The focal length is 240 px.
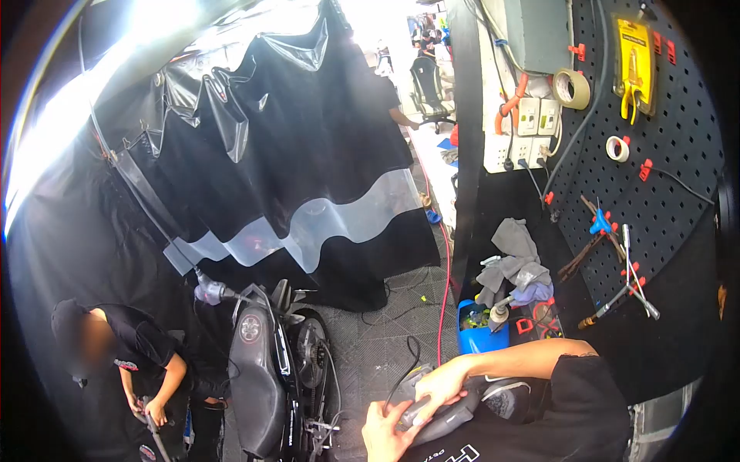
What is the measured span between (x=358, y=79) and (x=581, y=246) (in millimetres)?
880

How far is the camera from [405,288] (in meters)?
1.780

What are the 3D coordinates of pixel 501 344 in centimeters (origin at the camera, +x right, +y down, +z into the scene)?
(70.7, 63.4, 102.8)

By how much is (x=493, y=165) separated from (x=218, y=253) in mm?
1678

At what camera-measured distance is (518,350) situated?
301 millimetres

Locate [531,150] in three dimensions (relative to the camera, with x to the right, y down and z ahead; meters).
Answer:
(0.501, -0.242, 0.587)

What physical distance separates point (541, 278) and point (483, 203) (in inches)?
13.92

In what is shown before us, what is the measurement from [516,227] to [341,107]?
2.641ft

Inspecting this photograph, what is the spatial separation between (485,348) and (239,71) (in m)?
1.641

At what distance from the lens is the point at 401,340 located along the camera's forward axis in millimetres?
1491

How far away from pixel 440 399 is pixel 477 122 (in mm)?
700

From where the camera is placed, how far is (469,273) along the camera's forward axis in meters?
1.155

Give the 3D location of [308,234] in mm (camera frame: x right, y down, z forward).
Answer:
(-339, 37, 1244)

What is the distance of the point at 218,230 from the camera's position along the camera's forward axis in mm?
1097

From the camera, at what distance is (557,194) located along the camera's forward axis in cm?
57.0

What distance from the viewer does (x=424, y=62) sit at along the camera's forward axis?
2.804m

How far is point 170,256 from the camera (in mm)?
1179

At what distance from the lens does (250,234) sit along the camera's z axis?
6.568 ft
